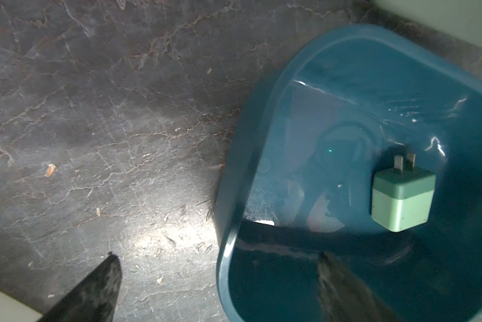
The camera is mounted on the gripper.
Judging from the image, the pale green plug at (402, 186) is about 67 millimeters long.
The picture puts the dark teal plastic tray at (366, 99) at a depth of 171 millimeters.
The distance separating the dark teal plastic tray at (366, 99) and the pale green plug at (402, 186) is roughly 74 millimeters.
